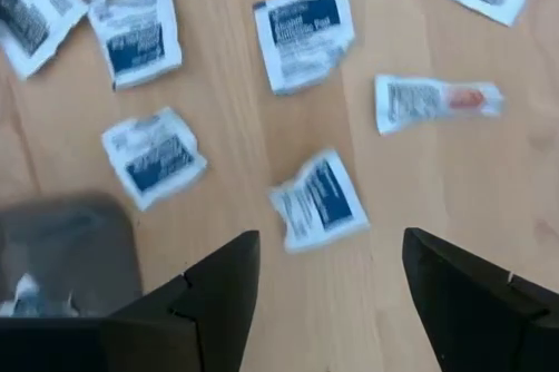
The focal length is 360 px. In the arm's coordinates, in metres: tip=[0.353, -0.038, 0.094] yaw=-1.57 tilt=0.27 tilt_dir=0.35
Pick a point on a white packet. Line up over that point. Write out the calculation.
White packet: pixel (314, 199)
Where the gripper would land: (328, 198)
Offset right in the image ≈ -0.008 m
Offset up in the image ≈ -0.001 m
Image right, in the arm's axes = (cos(yaw), sin(yaw)) = (cos(-1.57), sin(-1.57)) = (0.001, -1.000)
Image up, in the arm's axes = (-sin(yaw), cos(yaw)) = (1.000, 0.001)
Move = offset right · image right + offset up · image up = -0.008 · (0.001, -1.000) + (-0.001) · (1.000, 0.001) = (-0.001, 0.008) m
New position = tip + move = (0.353, -0.038) + (-0.001, 0.008) = (0.352, -0.030) m
Distance to move = √((-0.001)² + 0.008²) = 0.008 m
Lined up already (within 0.02 m)? 0.008 < 0.02, so yes
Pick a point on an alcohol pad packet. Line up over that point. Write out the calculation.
Alcohol pad packet: pixel (302, 18)
Where the gripper would land: (328, 198)
Offset right in the image ≈ -0.014 m
Offset up in the image ≈ 0.094 m
Image right, in the arm's axes = (cos(yaw), sin(yaw)) = (cos(-1.57), sin(-1.57)) = (0.001, -1.000)
Image up, in the arm's axes = (-sin(yaw), cos(yaw)) = (1.000, 0.001)
Move = offset right · image right + offset up · image up = -0.014 · (0.001, -1.000) + 0.094 · (1.000, 0.001) = (0.094, 0.014) m
New position = tip + move = (0.353, -0.038) + (0.094, 0.014) = (0.447, -0.024) m
Distance to move = √(0.094² + 0.014²) = 0.095 m
Lined up already (within 0.02 m)? 0.095 ≥ 0.02, so no
